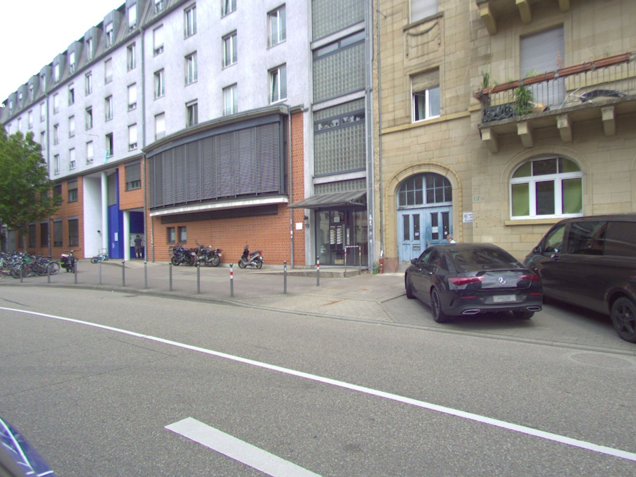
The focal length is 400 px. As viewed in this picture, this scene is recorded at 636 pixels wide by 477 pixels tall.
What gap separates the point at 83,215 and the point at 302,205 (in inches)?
1034

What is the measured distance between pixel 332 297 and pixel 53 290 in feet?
34.8

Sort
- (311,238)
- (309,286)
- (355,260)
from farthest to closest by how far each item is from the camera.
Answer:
1. (311,238)
2. (355,260)
3. (309,286)

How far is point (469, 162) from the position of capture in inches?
529

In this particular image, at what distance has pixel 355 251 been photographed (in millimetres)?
16876

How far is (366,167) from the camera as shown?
1640cm

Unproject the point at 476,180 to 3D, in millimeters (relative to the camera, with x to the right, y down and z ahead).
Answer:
(5159, -1838, 12910)

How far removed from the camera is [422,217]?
58.5 feet

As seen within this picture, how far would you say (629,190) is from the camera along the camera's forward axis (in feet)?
33.9

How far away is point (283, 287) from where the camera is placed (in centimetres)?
1227

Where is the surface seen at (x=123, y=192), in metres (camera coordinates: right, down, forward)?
(-13.98, -3.27, 29.59)

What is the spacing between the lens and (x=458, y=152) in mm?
13679

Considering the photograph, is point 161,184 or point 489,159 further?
point 161,184

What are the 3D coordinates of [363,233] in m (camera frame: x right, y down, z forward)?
(2.15, -0.22, 18.88)

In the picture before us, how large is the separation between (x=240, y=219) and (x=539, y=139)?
14.4 metres

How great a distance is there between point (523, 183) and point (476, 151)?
5.82 ft

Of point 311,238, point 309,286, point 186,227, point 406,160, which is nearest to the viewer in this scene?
point 309,286

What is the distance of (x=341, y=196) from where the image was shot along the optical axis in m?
15.7

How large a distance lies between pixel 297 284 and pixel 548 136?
866 cm

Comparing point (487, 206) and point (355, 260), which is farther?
point (355, 260)

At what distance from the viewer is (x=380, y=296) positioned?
396 inches

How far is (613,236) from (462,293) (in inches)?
97.8

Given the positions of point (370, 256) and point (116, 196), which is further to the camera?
point (116, 196)
